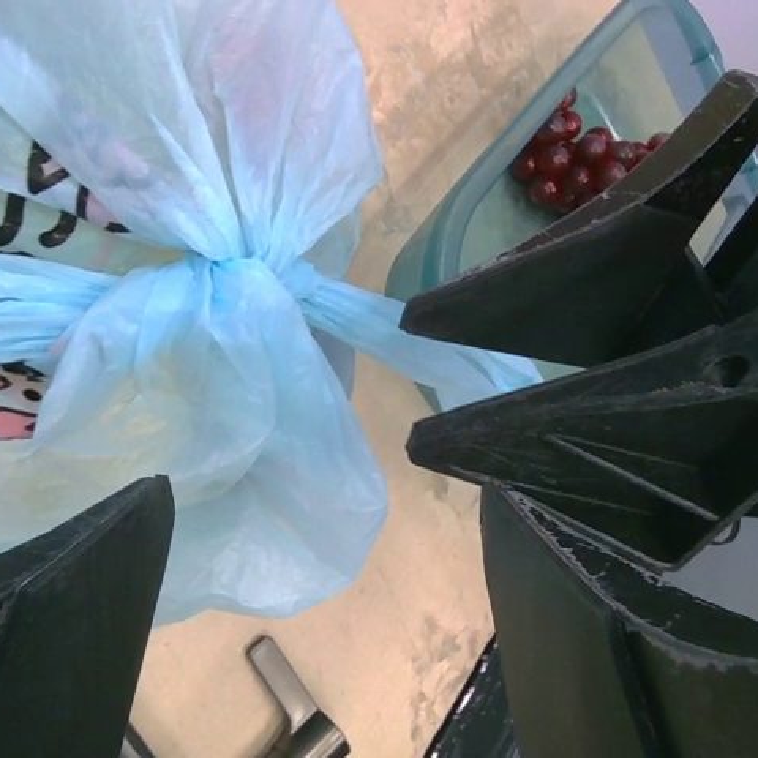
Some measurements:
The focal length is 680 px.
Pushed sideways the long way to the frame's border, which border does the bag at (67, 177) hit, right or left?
right

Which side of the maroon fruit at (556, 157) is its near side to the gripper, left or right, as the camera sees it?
left

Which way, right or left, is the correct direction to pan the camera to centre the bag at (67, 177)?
left

